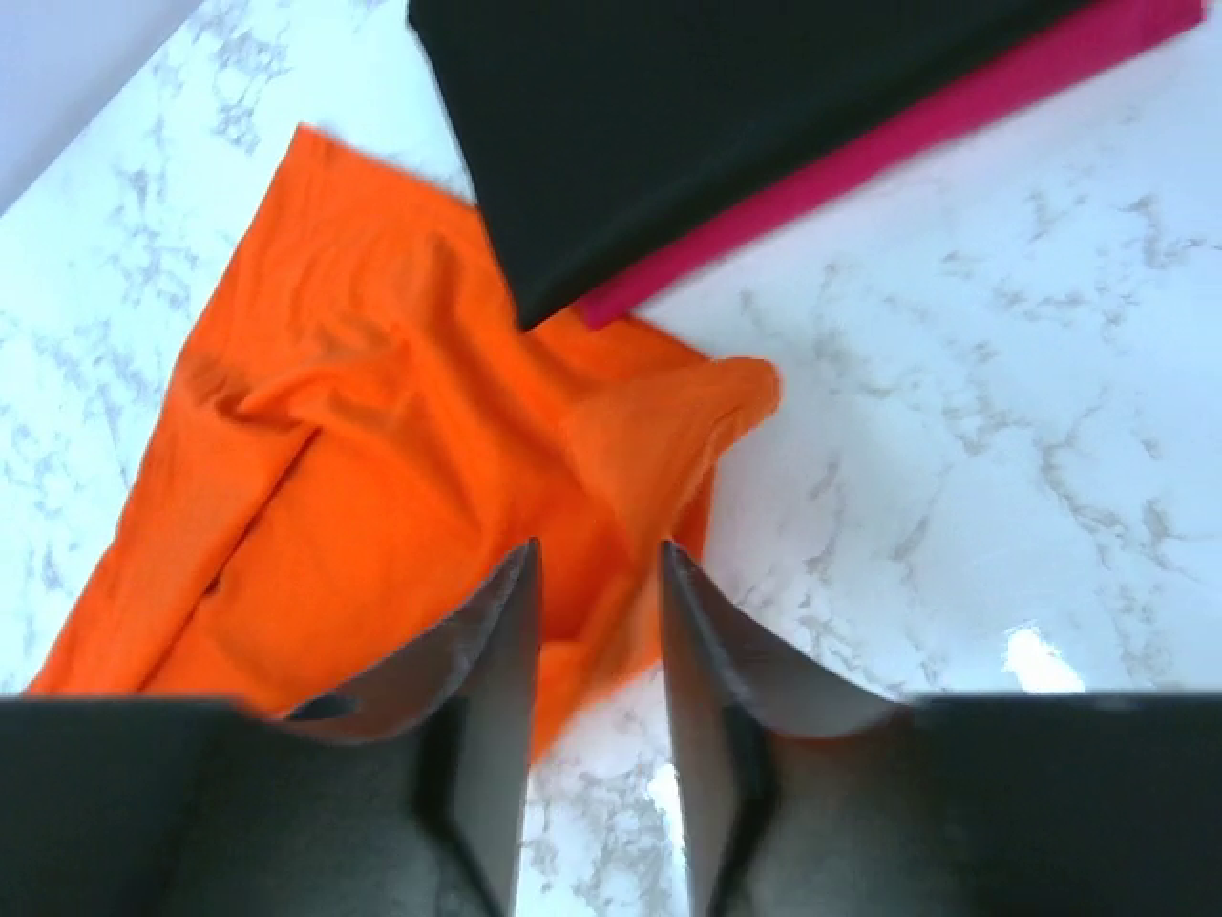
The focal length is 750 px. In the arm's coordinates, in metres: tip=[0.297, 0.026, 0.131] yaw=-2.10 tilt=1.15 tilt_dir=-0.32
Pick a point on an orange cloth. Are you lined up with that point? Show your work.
Orange cloth: at (363, 438)
Spot straight below the gripper: (749, 596)
Gap right in the picture ≈ -0.161 m
Gap up in the picture ≈ 0.070 m
Picture right, in the arm's axes = (cos(yaw), sin(yaw)) = (cos(-2.10), sin(-2.10)) = (-0.505, -0.863)
Picture up, in the arm's axes = (-sin(yaw), cos(yaw)) = (0.863, -0.505)
Move = gap right × picture right + gap up × picture up = -0.161 × (-0.505, -0.863) + 0.070 × (0.863, -0.505) = (0.142, 0.104) m
Goal = tip + move = (0.297, 0.026) + (0.142, 0.104) = (0.439, 0.130) m
Distance to move = √(0.142² + 0.104²) = 0.176 m
Lined up (within 0.02 m)? 0.176 ≥ 0.02, so no
